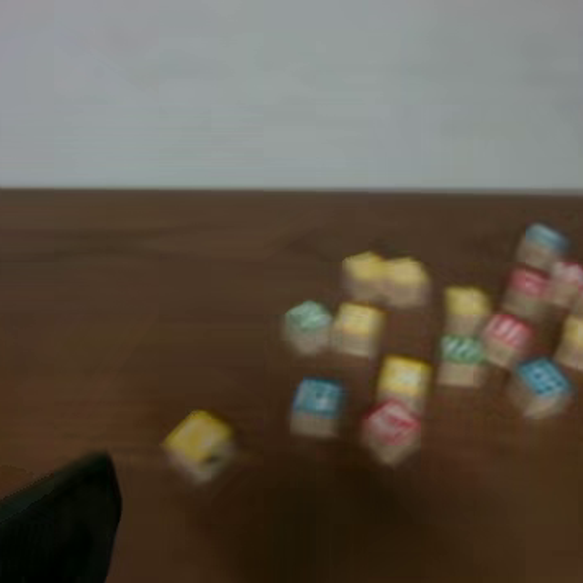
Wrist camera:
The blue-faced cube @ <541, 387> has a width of 4.4 centimeters.
